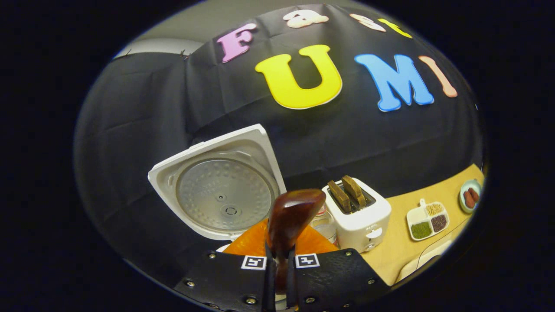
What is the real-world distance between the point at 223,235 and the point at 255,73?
2.146 ft

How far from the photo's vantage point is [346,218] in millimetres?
226

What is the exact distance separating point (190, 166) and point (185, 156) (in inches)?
0.77

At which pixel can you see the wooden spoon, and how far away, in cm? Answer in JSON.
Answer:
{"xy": [292, 218], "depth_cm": 7.0}

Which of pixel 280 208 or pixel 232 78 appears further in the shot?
pixel 232 78

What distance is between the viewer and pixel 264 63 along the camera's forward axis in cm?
46.3

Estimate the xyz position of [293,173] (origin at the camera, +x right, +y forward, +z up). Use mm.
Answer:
(62, 567, -71)

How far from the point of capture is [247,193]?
22.2 centimetres

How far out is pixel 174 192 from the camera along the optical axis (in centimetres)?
17.8

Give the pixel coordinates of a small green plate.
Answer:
(464, 199)

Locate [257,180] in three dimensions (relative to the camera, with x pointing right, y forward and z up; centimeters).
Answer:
(-3.3, 21.7, -3.8)

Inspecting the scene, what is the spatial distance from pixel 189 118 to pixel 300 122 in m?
0.600

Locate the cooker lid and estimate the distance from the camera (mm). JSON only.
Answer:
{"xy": [220, 190], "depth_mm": 210}

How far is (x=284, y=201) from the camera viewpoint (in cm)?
7.1

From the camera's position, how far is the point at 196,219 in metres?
0.204

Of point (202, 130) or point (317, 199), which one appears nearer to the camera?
point (317, 199)

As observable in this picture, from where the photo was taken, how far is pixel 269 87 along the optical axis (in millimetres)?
491

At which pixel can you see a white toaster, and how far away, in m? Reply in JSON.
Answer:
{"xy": [358, 217], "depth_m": 0.212}

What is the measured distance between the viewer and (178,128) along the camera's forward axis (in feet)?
2.085

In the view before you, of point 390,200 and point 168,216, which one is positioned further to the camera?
point 168,216

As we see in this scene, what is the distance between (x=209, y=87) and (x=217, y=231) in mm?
749
